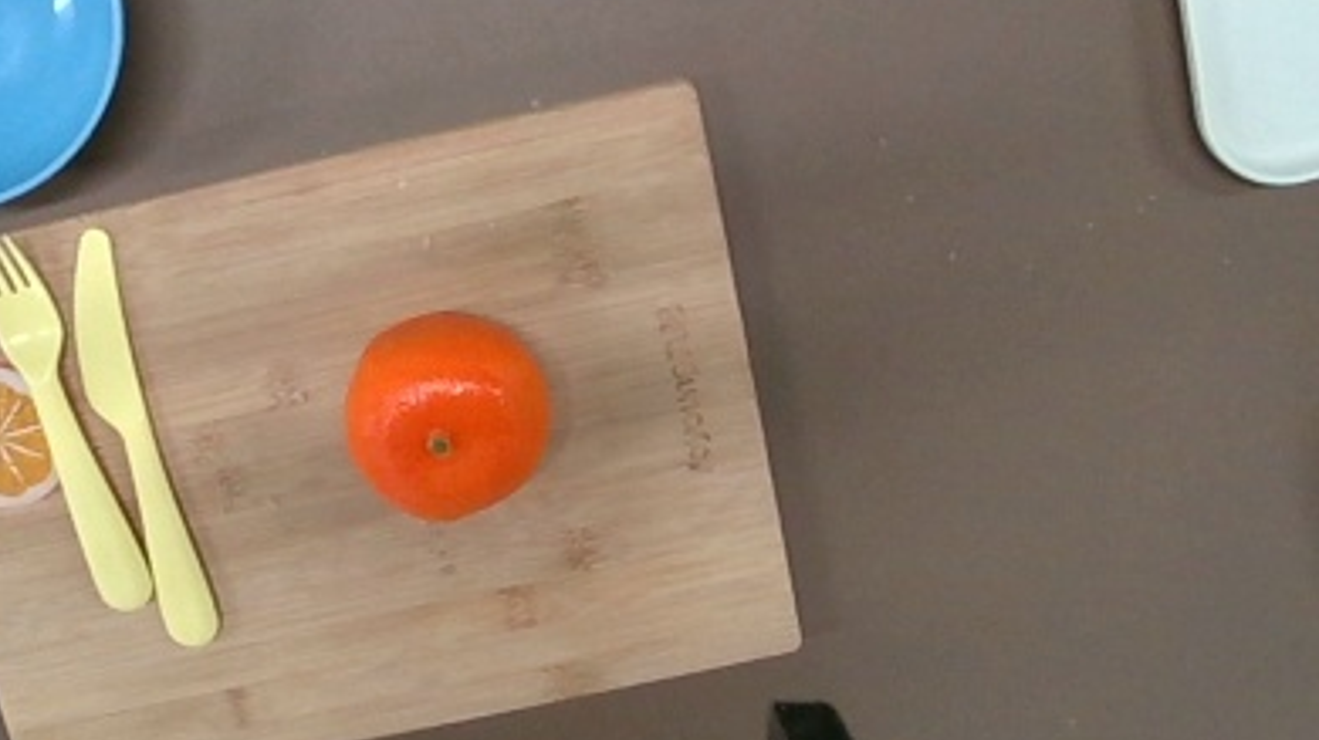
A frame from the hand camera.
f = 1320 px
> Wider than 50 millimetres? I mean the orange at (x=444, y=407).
Yep
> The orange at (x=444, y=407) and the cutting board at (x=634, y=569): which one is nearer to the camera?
The orange
